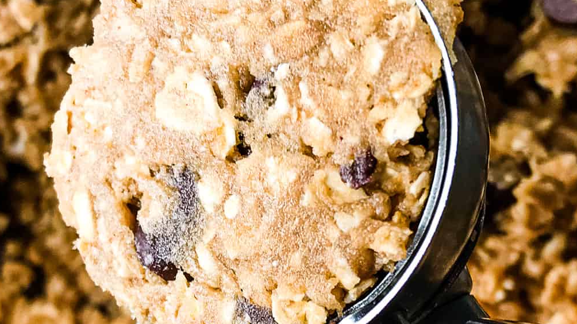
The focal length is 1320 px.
sensor-to-chocolate chip located at 171,227 distance:
15 centimetres.
viewer distance to the cookie dough located at 250,133:
14 centimetres.
